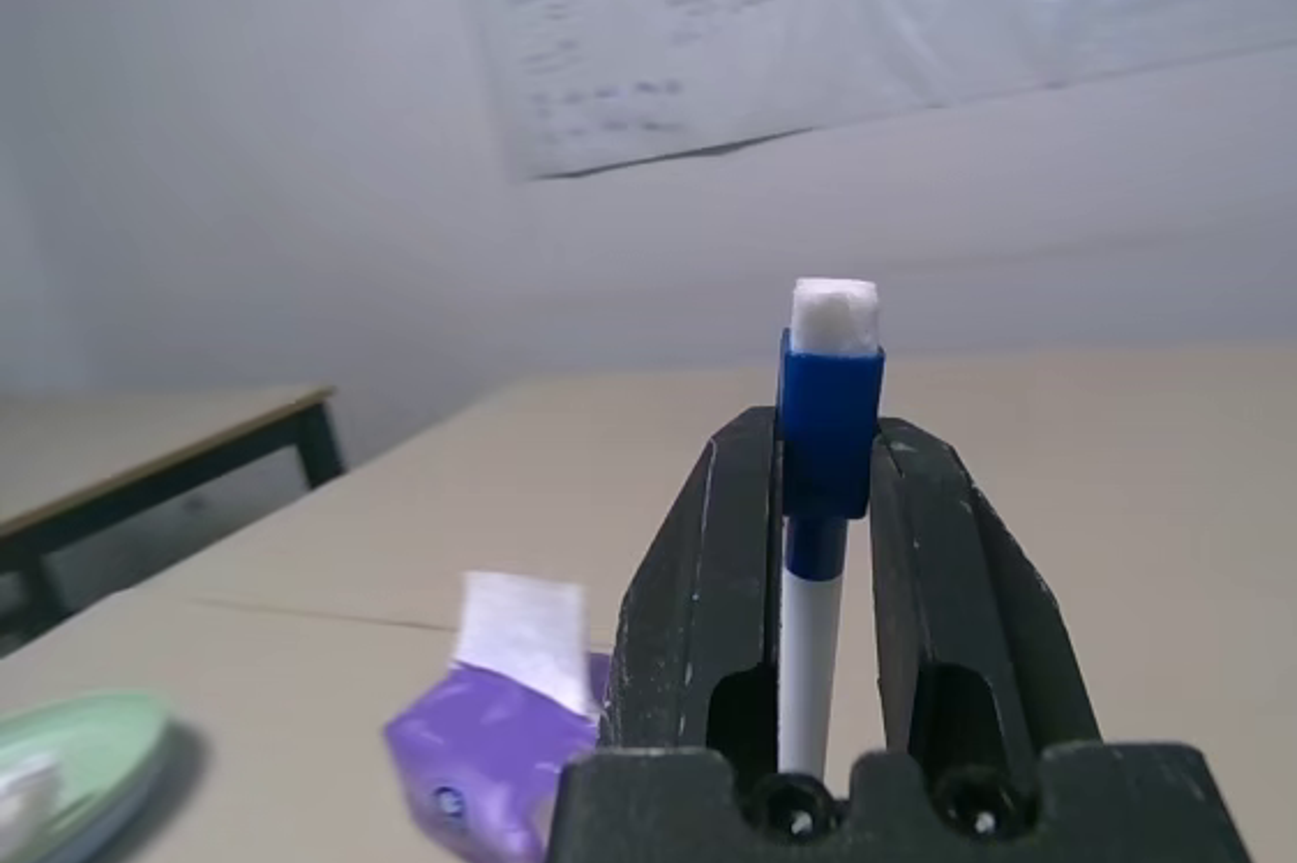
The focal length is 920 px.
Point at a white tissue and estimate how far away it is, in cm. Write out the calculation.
Pixel: (520, 633)
Edges: (524, 683), (538, 580)
Apparent size = √((538 − 524)² + (683 − 580)²) = 104 px
True size ≈ 4.5 cm
Depth = focal length × true size ÷ apparent size = 920 × 4.5 ÷ 104 = 39.8 cm
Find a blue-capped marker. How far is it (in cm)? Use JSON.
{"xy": [834, 349], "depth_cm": 11.3}
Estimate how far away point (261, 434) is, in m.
1.425
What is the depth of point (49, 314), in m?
2.258
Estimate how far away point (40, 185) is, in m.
2.103
